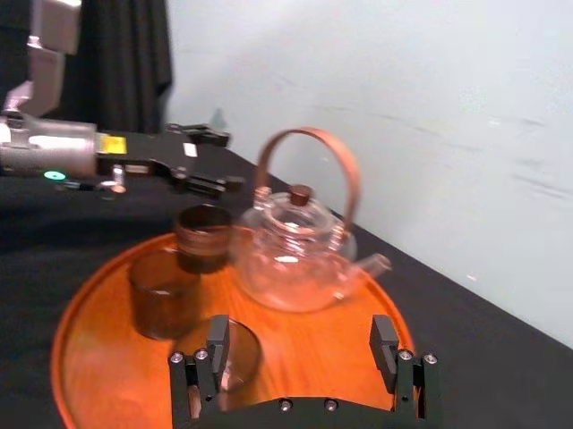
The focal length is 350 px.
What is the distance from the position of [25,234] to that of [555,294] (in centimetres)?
64.8

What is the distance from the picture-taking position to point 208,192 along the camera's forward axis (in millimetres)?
381

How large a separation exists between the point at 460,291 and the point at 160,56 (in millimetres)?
920

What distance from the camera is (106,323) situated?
0.333 m

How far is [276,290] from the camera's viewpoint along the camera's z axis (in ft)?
1.192

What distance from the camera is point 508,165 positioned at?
0.412 m

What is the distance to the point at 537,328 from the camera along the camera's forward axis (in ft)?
1.398

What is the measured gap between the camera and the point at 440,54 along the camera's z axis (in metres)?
0.442

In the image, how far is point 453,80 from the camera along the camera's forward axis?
0.437 metres

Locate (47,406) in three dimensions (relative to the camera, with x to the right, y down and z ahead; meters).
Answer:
(-0.182, 0.141, 0.263)

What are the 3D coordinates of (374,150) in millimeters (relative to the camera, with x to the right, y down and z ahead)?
(133, -108, 545)

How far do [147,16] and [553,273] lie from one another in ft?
3.409

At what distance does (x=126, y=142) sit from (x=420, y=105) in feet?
1.221

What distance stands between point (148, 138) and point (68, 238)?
0.184 m

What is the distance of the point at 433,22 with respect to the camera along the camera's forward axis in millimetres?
439

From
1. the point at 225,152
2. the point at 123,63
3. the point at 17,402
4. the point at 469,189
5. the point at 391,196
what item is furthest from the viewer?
the point at 123,63

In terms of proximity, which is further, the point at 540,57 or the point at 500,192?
the point at 500,192

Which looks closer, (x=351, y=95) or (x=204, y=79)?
(x=351, y=95)

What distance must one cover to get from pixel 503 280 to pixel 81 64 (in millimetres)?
1063

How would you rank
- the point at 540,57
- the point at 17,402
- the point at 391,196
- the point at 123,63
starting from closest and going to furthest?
the point at 17,402, the point at 540,57, the point at 391,196, the point at 123,63

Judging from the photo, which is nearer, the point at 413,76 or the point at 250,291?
the point at 250,291

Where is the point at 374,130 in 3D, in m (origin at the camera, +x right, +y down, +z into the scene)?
(0.131, -0.138, 0.537)

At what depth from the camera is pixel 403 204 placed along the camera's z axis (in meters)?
0.528
